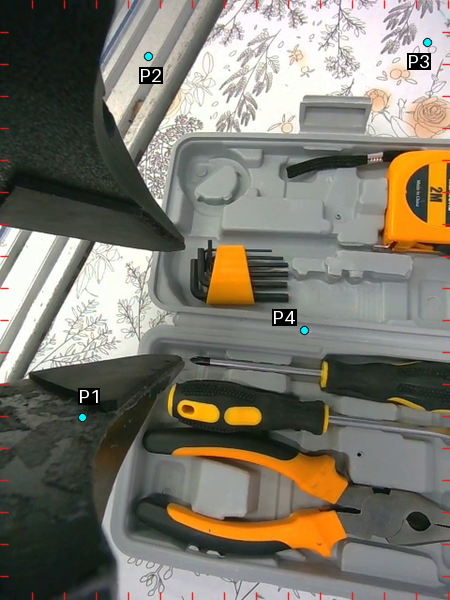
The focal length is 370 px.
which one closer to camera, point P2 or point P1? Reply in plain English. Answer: point P1
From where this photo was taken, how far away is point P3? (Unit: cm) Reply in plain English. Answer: Looks like 26.3cm.
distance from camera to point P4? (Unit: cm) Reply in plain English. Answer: Approximately 20.3cm.
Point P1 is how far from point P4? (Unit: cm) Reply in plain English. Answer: 15.2cm
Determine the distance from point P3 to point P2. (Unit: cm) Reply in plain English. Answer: The distance is about 20.9cm.
